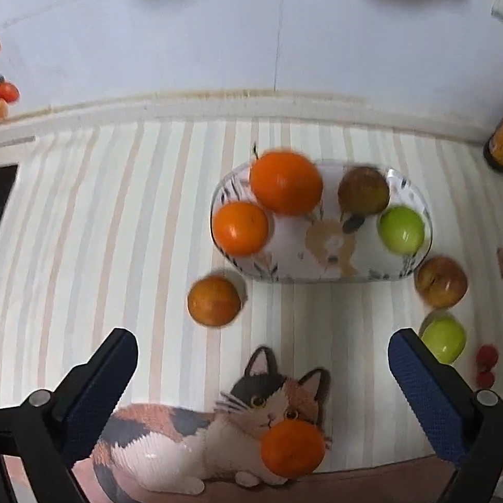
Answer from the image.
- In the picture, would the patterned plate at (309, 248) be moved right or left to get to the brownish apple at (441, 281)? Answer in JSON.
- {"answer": "right"}
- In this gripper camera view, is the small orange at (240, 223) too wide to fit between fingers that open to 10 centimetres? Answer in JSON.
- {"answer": false}
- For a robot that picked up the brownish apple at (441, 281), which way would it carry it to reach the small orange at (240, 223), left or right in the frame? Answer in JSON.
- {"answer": "left"}
